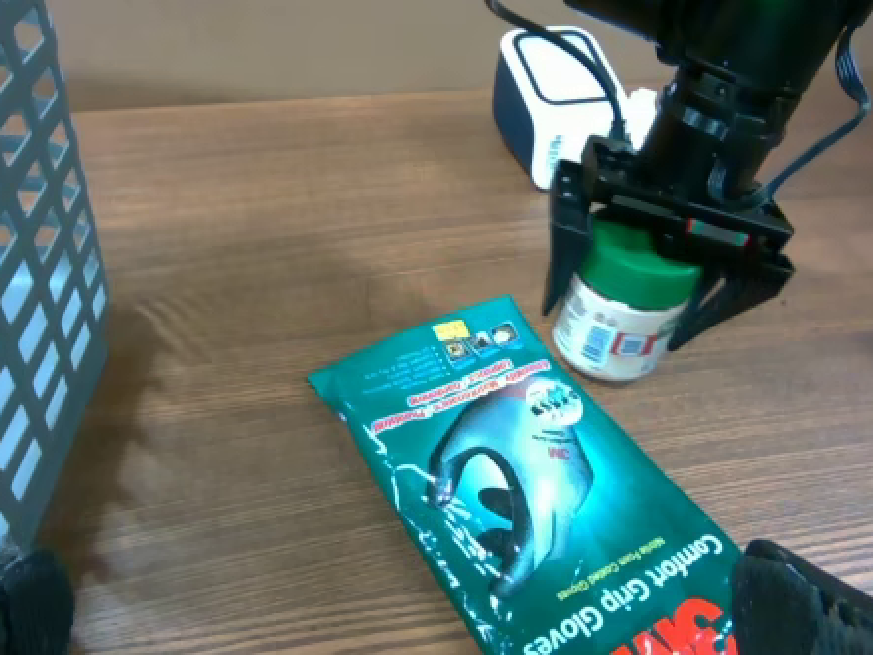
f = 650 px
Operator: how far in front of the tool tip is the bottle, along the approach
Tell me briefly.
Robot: 24.4 centimeters forward.
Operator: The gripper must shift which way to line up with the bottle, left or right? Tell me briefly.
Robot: For the bottle, it's right.
